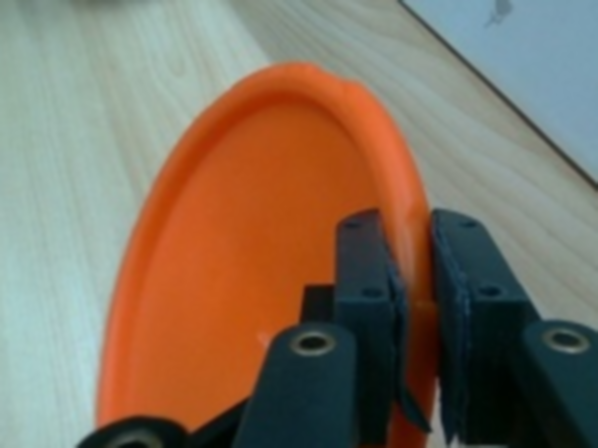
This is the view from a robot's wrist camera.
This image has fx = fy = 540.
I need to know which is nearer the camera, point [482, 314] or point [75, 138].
Point [482, 314].
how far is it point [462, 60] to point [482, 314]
24.1 cm.
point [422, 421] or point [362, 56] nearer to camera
Point [422, 421].
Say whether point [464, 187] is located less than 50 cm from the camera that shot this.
Yes.
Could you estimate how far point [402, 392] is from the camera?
8.6 cm.
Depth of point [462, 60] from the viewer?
28.3 cm.
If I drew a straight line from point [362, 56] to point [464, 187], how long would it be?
10.6 cm.
